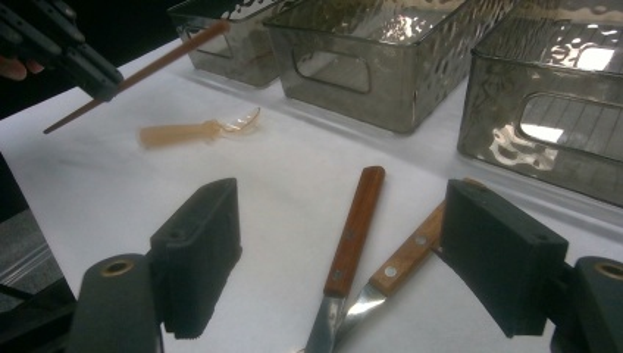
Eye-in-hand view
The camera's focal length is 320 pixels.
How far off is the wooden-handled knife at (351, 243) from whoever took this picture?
185 mm.

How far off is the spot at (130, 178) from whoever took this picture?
287 mm.

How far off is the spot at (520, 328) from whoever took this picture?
70 mm.

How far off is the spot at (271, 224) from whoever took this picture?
222 mm.

